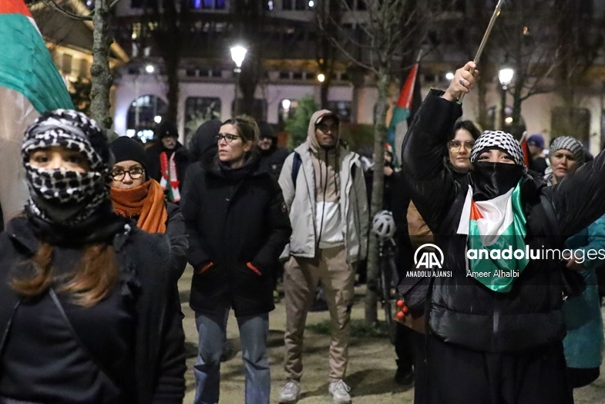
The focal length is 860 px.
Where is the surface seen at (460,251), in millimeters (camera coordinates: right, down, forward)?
(725, 228, 3947)

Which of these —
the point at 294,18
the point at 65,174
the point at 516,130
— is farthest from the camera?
the point at 294,18

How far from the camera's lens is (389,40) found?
33.2ft

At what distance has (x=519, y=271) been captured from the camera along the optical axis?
3800mm

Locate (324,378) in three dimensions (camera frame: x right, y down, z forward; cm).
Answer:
(20, 154, 762)

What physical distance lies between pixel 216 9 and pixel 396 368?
58.9 metres

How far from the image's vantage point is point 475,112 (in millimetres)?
45421

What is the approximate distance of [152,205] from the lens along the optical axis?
16.9ft

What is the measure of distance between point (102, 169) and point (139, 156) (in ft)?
7.92

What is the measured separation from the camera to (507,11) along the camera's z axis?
3215 cm

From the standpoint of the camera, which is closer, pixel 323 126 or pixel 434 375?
pixel 434 375

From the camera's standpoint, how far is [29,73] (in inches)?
150

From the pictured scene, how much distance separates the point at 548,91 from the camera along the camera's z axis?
33.7m

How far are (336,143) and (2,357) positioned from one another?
4.68 m

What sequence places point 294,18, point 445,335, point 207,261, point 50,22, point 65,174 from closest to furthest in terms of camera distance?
1. point 65,174
2. point 445,335
3. point 207,261
4. point 50,22
5. point 294,18

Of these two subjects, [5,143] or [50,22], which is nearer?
[5,143]

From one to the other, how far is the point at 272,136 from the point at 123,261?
881 cm

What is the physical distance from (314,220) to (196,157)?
1.06m

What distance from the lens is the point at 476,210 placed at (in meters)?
3.90

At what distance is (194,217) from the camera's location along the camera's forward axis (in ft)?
19.5

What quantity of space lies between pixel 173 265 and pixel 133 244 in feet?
0.59

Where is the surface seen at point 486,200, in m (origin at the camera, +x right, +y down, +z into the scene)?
(0.84, -0.01, 3.92)
